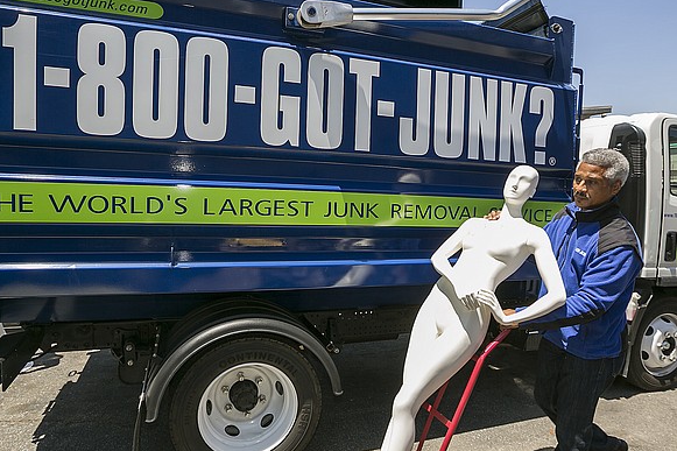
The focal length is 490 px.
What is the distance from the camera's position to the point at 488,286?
7.17ft

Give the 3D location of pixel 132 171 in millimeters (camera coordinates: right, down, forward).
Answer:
(-1046, -272, 2467)

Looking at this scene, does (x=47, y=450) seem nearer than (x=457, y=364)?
No

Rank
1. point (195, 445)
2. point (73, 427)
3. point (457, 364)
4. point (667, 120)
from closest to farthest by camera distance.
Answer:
1. point (457, 364)
2. point (195, 445)
3. point (73, 427)
4. point (667, 120)

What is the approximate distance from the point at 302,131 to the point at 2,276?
1.66 metres

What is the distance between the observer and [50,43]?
2.30 m

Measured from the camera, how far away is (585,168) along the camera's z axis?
7.76ft

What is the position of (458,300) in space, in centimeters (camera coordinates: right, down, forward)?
(54, 33, 222)

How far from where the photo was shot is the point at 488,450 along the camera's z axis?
3195 millimetres

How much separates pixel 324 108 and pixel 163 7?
0.98 meters

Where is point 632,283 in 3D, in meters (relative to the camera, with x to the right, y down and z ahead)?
(1.33, 0.26, 2.27)

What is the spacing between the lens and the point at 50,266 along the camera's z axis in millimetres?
2374

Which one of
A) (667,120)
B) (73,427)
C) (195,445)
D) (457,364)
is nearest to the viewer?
(457,364)

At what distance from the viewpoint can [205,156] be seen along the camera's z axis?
2.58 metres

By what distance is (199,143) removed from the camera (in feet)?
8.38

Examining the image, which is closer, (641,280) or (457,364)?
(457,364)

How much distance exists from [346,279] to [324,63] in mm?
1239

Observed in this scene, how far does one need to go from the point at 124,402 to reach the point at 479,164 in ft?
10.2

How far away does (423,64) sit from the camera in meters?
3.03

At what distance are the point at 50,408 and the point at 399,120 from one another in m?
3.20

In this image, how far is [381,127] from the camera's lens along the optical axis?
2913 mm

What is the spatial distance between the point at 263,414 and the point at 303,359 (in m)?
0.42
